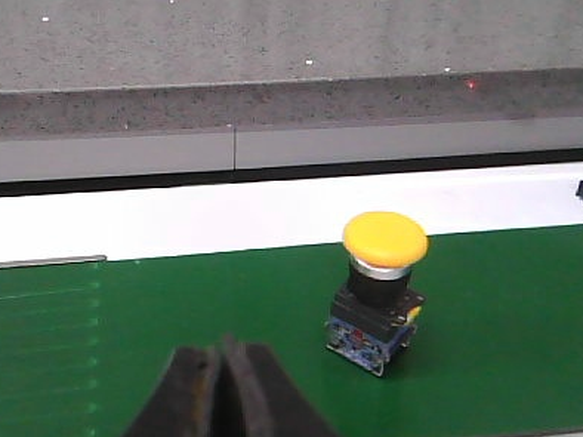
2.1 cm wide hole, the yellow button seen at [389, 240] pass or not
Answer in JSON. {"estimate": false}
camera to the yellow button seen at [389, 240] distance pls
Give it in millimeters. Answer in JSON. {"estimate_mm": 332}
